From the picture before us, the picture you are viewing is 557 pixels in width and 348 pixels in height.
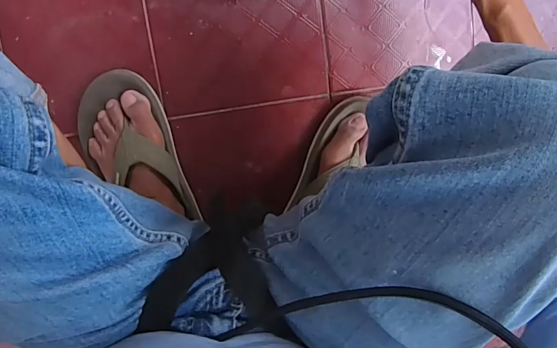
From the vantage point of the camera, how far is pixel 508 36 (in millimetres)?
278

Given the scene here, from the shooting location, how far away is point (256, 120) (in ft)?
1.667

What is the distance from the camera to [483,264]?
0.168 m

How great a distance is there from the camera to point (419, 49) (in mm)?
482

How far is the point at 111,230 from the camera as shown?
246 millimetres

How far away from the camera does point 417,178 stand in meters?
0.181

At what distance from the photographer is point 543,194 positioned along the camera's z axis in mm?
141

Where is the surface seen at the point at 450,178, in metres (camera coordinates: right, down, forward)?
(0.073, 0.003, 0.167)

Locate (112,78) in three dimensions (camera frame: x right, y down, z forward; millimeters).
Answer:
(-187, -106, 442)

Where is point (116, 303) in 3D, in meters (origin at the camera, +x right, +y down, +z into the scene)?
(-0.111, 0.092, 0.269)

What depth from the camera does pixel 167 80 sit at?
0.472 meters

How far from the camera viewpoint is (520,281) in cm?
16.1

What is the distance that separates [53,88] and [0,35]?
101mm
